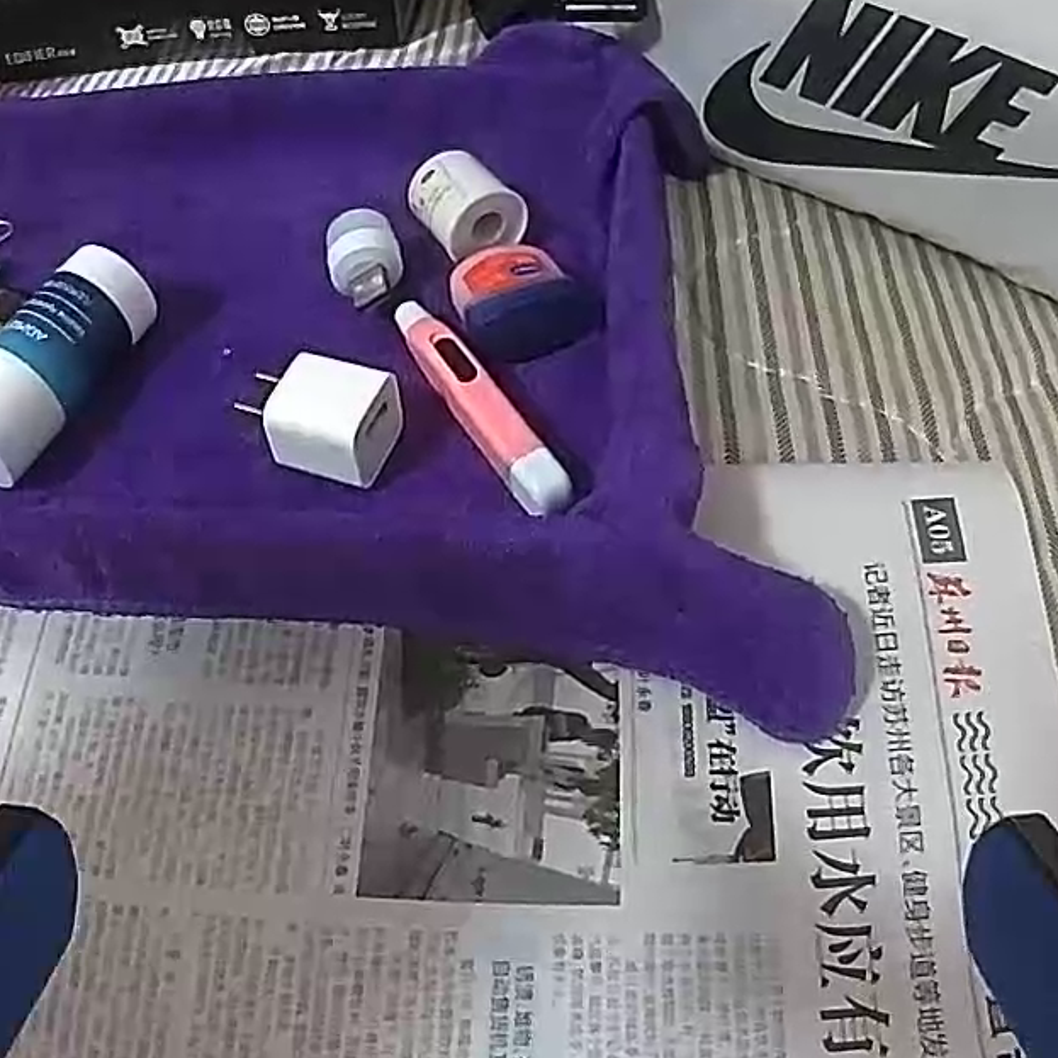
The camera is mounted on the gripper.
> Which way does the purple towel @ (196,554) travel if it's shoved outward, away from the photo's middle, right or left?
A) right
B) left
B
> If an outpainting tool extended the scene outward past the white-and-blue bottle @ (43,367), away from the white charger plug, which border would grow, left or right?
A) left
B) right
A
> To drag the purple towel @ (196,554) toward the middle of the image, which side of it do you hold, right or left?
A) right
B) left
A
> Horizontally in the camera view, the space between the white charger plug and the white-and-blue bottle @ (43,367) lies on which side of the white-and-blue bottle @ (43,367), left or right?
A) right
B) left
A
